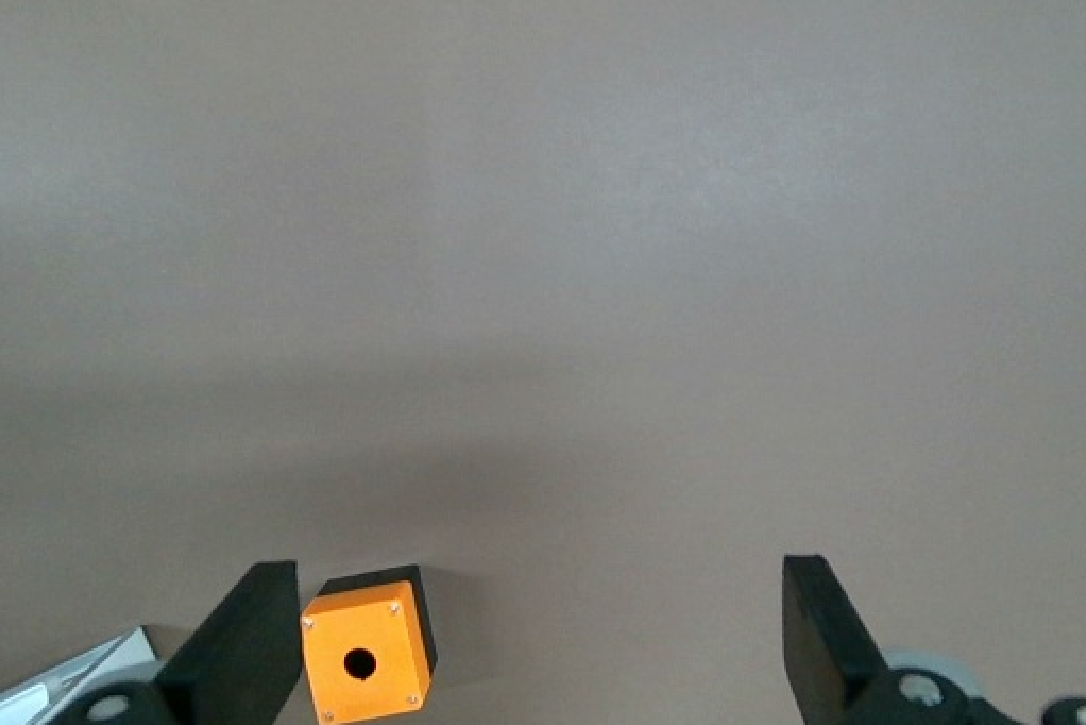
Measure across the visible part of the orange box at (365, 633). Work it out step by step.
Actual size ≈ 9.4 cm
Endpoints: (355, 578), (381, 715)
Apparent size = √((381 - 355)² + (715 - 578)²) = 139 px
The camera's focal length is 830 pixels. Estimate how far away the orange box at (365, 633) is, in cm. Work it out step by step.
Distance from the camera = focal length × actual size / apparent size = 830 × 9.4 / 139 = 56.1 cm
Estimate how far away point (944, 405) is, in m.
0.612
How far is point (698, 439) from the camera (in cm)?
61.1
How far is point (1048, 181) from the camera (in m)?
0.605
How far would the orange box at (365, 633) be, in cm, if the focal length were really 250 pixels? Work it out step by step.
Distance from the camera = focal length × actual size / apparent size = 250 × 9.4 / 139 = 16.9 cm
